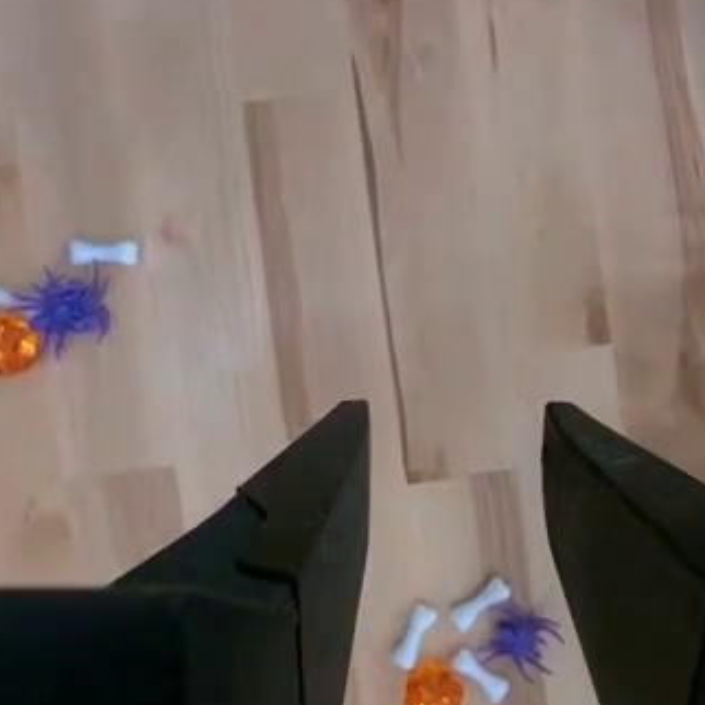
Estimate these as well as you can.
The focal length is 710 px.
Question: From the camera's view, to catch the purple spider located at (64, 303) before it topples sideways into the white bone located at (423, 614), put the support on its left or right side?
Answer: right

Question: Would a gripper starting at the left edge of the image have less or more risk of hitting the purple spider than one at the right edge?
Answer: more

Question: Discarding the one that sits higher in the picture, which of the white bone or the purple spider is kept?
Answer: the white bone

